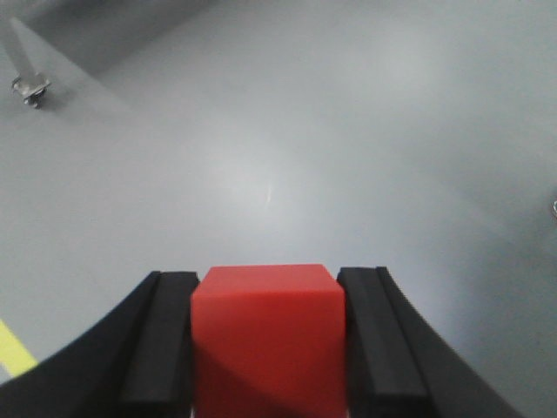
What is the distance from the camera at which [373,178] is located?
4.331 ft

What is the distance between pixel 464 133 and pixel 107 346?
1535 millimetres

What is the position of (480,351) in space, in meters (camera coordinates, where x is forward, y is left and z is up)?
(1.068, -0.521, -0.395)

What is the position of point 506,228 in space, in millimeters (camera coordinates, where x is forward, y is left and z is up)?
(1264, -693, -110)

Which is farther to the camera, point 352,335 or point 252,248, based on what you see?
point 252,248

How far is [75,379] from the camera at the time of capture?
0.257 feet

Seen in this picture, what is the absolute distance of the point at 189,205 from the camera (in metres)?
1.221

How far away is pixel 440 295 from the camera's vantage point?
113.7 centimetres

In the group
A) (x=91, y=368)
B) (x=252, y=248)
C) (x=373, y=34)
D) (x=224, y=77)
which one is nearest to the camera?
(x=91, y=368)

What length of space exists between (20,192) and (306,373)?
1.302 m

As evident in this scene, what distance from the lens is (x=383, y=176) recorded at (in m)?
1.329

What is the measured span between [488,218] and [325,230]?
49.2cm

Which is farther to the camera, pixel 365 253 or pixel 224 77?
pixel 224 77

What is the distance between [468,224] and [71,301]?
109.4 centimetres

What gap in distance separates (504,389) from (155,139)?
1149 millimetres

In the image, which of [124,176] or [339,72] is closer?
[124,176]

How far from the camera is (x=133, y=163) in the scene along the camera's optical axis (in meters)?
1.285

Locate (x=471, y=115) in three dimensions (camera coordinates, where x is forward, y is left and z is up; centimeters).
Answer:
(149.2, -69.6, 26.0)

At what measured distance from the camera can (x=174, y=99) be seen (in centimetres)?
143.4

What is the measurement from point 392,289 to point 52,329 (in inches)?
43.03

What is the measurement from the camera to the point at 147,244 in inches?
45.15

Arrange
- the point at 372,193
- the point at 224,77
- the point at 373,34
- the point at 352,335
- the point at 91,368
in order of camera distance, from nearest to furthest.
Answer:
the point at 91,368 → the point at 352,335 → the point at 372,193 → the point at 224,77 → the point at 373,34

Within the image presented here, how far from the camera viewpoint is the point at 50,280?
1.078 metres
